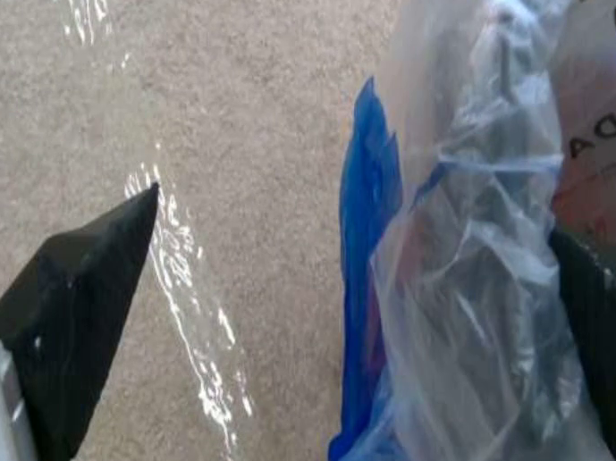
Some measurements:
I'd like the distance from the camera to the point at (344,76). Tell me briefly. -> From where the picture was taken, the point at (344,76) is about 37.4 cm away.
what is distance of the point at (29,16) to the camera
Tell me briefly. -> The point at (29,16) sits 34.2 cm from the camera.
Where along the depth axis is the point at (304,386), counting from the camera? Tell me briefly. -> The point at (304,386) sits 32.6 cm from the camera.
What's the z-distance of the point at (97,29) from the camera? Tell me briefly. -> The estimated depth of the point at (97,29) from the camera is 34.9 cm.
How far does the point at (29,16) sit from the point at (277,444)? Tell me briefly. -> The real-world distance between the point at (277,444) and the point at (29,16) is approximately 32.0 cm.
The point at (277,444): more than 23 cm from the lens or not? Yes or no? -> yes
From this vantage point, how far off is the point at (4,20)? Tell me briefly. -> The range from the camera to the point at (4,20) is 33.9 cm.
